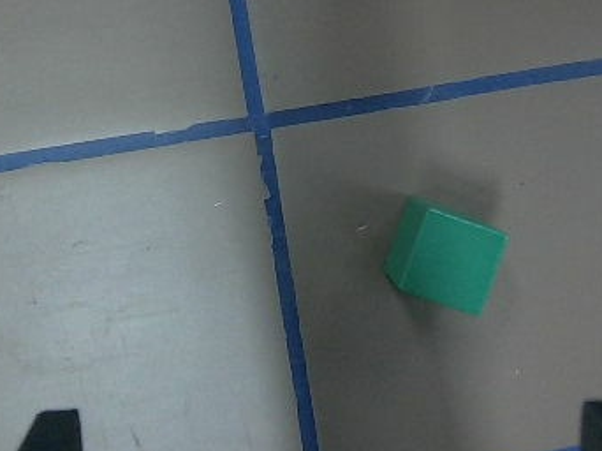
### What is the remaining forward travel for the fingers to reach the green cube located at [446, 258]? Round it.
28 centimeters

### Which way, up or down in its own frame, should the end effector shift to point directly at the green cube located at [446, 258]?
down

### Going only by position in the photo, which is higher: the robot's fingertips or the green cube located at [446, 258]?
the green cube located at [446, 258]

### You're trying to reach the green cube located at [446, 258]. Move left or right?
right

